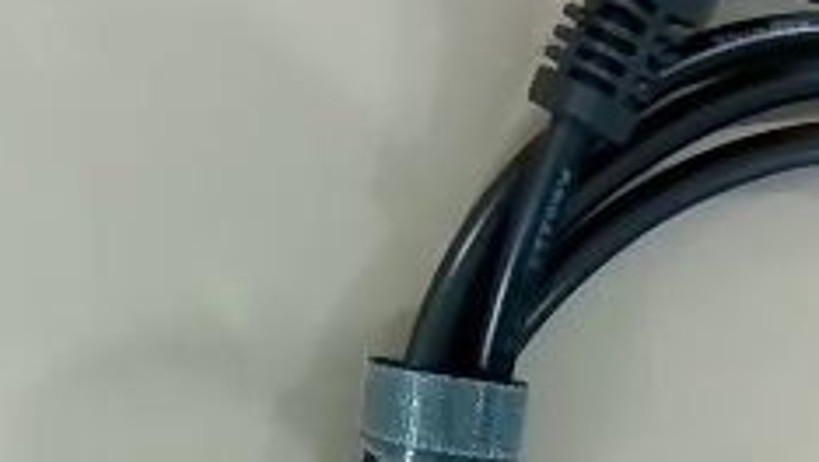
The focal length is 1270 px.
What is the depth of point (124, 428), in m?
0.185
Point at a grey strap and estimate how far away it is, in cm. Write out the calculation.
Pixel: (432, 425)
Opposite edges: (363, 410), (518, 437)
Apparent size = √((518 − 363)² + (437 − 410)²) = 157 px
Real size ≈ 2.1 cm
Depth = focal length × real size / apparent size = 1270 × 2.1 / 157 = 17.0 cm
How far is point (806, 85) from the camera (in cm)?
16.9
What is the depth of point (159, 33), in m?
0.175
